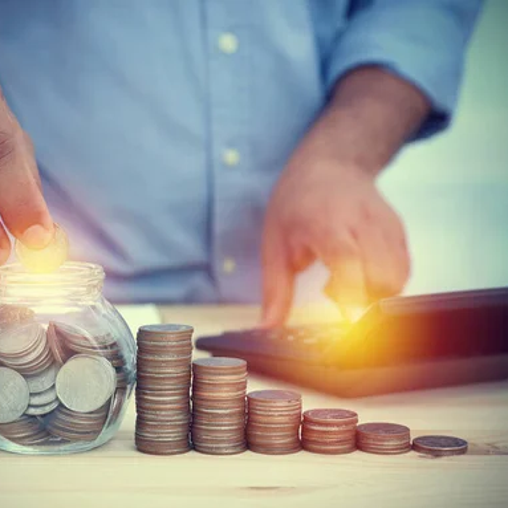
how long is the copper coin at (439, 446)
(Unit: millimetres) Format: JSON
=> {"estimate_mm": 22}
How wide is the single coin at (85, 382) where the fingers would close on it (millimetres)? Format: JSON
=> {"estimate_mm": 24}
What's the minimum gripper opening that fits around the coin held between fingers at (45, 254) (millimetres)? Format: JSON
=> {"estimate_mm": 20}
